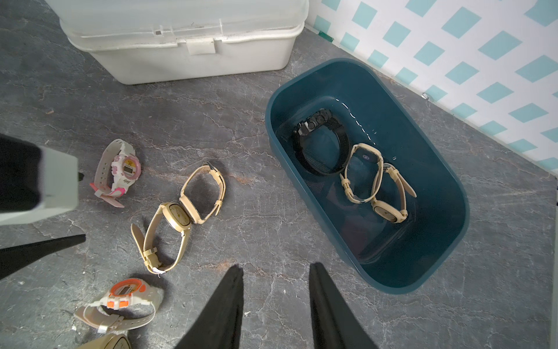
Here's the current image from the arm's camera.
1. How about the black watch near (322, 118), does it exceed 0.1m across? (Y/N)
N
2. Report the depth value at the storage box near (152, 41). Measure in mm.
about 215mm
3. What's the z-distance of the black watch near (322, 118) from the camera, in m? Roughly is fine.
about 0.25m
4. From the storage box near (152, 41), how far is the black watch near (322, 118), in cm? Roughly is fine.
about 21cm
